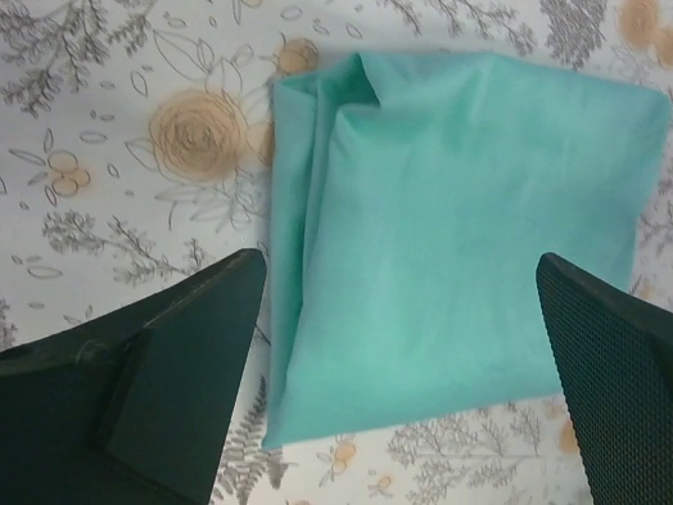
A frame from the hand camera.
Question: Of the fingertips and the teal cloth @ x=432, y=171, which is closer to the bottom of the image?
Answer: The fingertips.

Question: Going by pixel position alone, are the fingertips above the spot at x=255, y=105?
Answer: No.

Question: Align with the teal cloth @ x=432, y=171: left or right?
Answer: Right.

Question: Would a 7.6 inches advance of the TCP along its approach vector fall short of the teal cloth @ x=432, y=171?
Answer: No.

